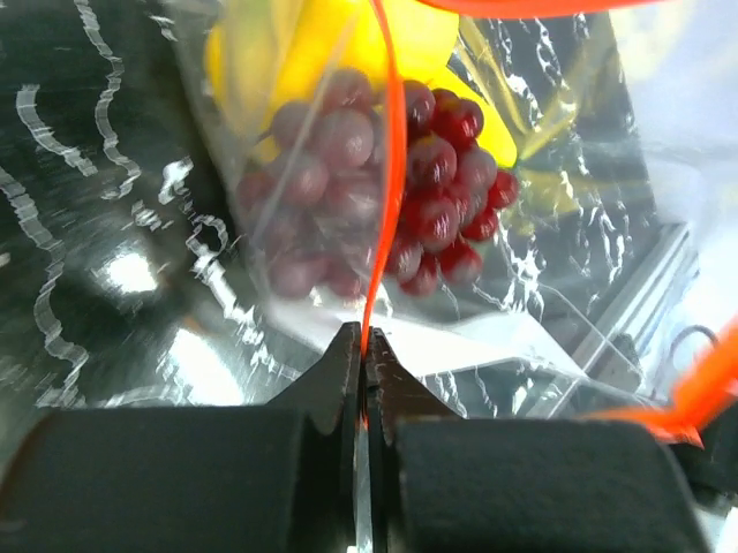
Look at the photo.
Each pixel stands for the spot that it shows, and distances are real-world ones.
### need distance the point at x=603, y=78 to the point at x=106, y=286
roughly 477 mm

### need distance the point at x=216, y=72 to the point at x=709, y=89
roughly 503 mm

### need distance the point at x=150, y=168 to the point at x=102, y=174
roughly 21 mm

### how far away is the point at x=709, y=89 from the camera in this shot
roughly 462 mm

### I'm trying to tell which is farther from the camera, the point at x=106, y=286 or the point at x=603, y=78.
the point at x=603, y=78

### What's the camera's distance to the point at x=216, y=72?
roughly 217 mm

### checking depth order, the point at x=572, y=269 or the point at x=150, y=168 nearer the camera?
the point at x=150, y=168

